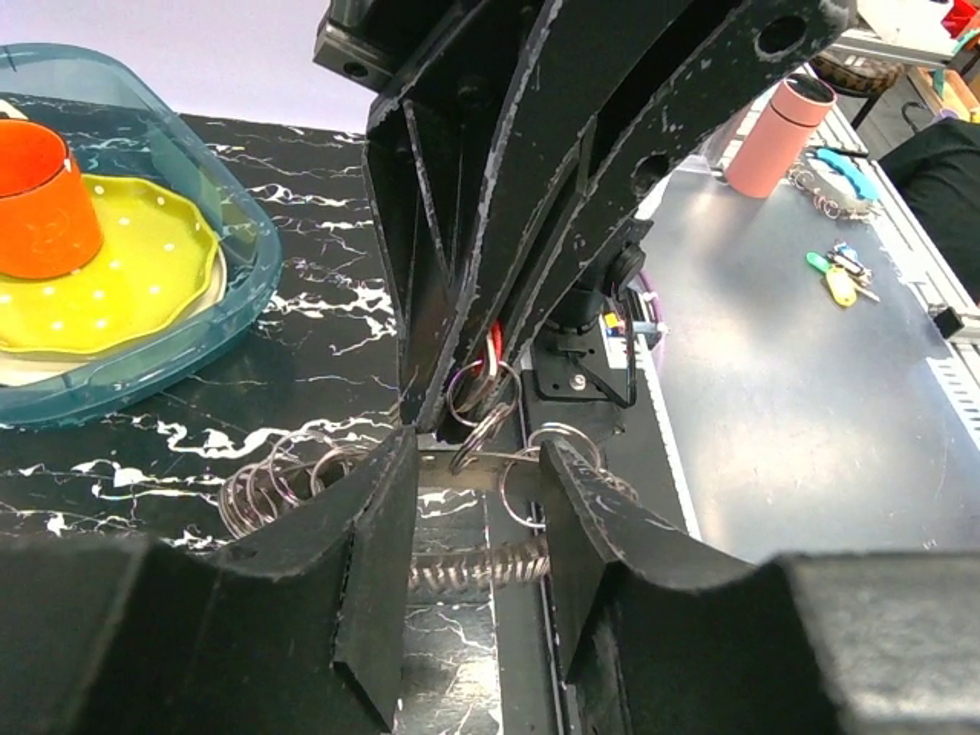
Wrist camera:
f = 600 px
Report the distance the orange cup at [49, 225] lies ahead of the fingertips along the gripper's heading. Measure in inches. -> The orange cup at [49, 225] lies ahead of the gripper tips, along the gripper axis, by 10.9 inches.
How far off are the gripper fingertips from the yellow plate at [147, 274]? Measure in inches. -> The yellow plate at [147, 274] sits 17.6 inches from the gripper's fingertips.
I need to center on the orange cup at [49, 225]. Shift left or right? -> To grasp the orange cup at [49, 225], the jaws have to slide left.
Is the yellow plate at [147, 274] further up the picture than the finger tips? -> Yes.
